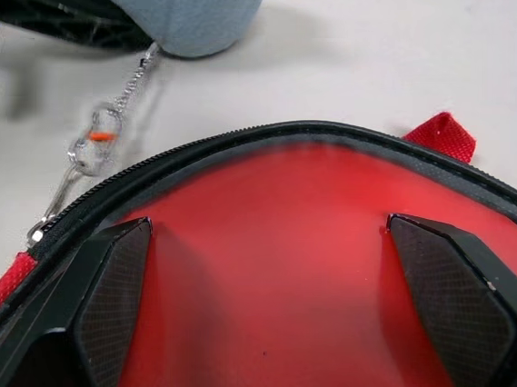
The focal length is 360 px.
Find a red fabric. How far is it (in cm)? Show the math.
Position in the image: (441, 133)
Endpoints: (423, 124), (475, 144)
Apparent span = sqrt((475 - 423)^2 + (144 - 124)^2) = 56 px
Real span: about 2.3 cm
Distance = focal length * real span / apparent span = 360 * 2.3 / 56 = 14.8 cm
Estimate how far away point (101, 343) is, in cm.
6.6
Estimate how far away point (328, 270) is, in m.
0.099
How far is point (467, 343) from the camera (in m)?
0.068
